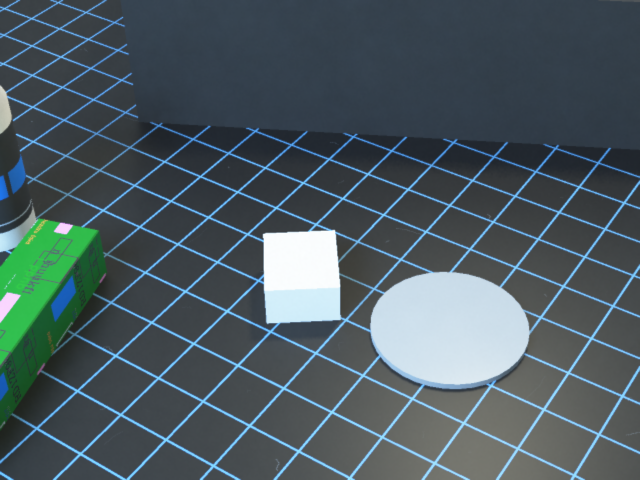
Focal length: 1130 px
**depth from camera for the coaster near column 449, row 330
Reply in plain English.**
The camera sees the coaster near column 449, row 330 at a depth of 68.4cm.

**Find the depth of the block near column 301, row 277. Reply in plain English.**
Judging by eye, the block near column 301, row 277 is 68.8cm from the camera.

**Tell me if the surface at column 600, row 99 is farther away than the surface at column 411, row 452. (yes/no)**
yes

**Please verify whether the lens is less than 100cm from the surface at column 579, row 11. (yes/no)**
yes

